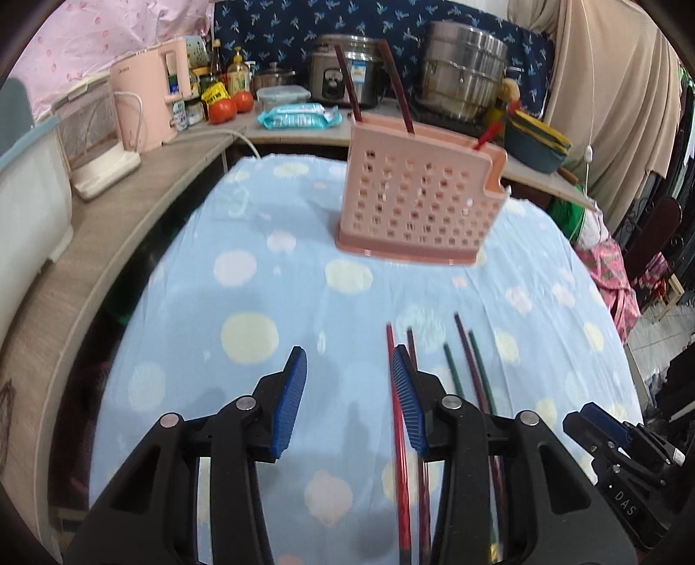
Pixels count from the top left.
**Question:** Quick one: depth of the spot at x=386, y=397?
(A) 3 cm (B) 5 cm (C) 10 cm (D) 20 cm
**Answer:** D

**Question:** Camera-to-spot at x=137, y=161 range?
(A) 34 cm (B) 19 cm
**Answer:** A

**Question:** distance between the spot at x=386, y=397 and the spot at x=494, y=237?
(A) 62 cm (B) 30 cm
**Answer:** B

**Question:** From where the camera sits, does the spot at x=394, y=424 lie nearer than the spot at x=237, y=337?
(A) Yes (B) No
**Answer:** A

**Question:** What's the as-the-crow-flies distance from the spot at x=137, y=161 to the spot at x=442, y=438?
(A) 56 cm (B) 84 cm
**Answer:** A

